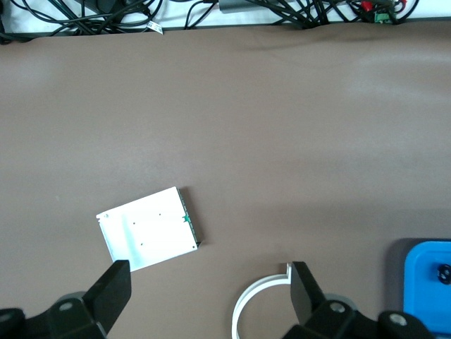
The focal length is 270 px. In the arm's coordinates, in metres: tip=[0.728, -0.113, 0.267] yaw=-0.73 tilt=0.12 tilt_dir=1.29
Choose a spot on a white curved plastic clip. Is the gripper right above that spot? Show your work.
White curved plastic clip: pixel (279, 279)
Spot straight below the gripper: (230, 214)
Gap right in the picture ≈ 0.072 m
Gap up in the picture ≈ -0.098 m
Picture right, in the arm's axes = (cos(yaw), sin(yaw)) = (cos(-0.73), sin(-0.73)) = (0.745, -0.667)
Picture up, in the arm's axes = (-sin(yaw), cos(yaw)) = (0.667, 0.745)
Move = gap right × picture right + gap up × picture up = 0.072 × (0.745, -0.667) + (-0.098) × (0.667, 0.745) = (-0.012, -0.121) m
New position = tip + move = (0.728, -0.113) + (-0.012, -0.121) = (0.716, -0.234) m
Length of the move = √((-0.012)² + (-0.121)²) = 0.122 m
Lined up (within 0.02 m)? 0.122 ≥ 0.02, so no
